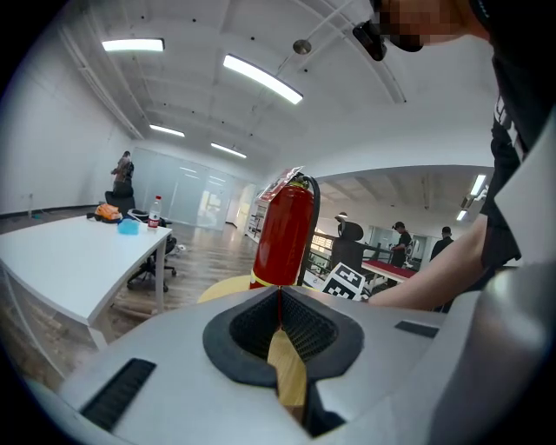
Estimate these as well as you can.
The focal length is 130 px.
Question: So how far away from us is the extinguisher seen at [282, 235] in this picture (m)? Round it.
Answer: 0.3 m

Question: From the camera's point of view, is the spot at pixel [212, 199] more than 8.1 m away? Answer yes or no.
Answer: No

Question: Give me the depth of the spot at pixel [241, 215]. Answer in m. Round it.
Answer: 5.5 m

